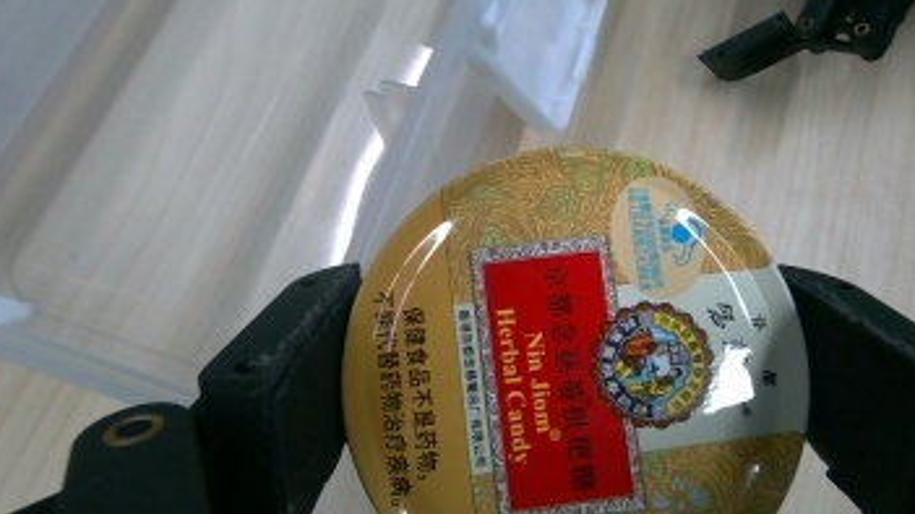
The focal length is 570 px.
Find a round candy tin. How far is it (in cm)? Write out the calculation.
Position in the image: (574, 374)
Edge pixels: (345, 361), (804, 361)
Apparent span = 804 - 345 = 459 px
True span ≈ 6.7 cm
Distance from the camera = focal length · true span / apparent span = 570 · 6.7 / 459 = 8.3 cm
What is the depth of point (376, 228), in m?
0.253
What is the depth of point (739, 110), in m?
0.276
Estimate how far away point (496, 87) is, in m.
0.189
